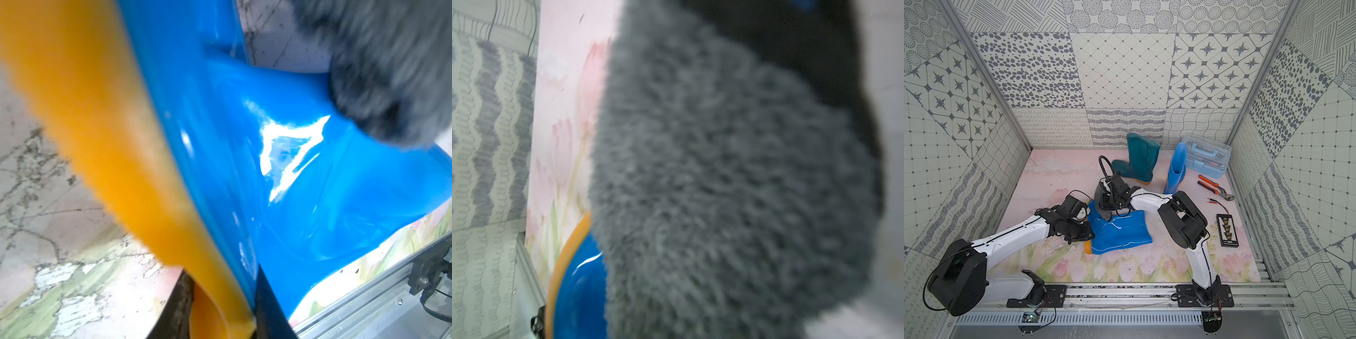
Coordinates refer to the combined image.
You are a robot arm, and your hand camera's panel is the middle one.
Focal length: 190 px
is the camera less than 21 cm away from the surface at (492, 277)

no

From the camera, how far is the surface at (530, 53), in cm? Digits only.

39.6

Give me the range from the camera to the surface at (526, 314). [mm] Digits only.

457

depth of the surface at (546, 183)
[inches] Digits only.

14.2

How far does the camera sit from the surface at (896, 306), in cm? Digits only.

7.8

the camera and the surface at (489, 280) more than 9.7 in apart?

yes

